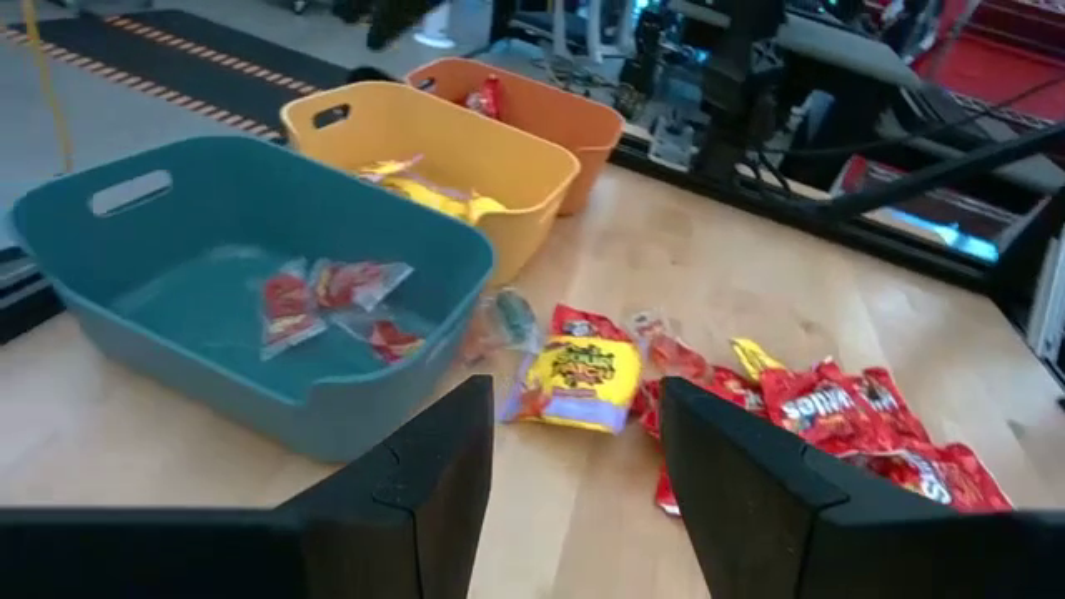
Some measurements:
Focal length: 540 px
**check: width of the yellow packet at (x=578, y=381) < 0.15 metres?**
Yes

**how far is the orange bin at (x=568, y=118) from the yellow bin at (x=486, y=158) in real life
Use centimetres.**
16.5 centimetres

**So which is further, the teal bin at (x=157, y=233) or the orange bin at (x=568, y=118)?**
The orange bin

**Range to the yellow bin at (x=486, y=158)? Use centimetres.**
46.6 centimetres

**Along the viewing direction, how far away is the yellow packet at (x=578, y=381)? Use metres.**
0.322 metres

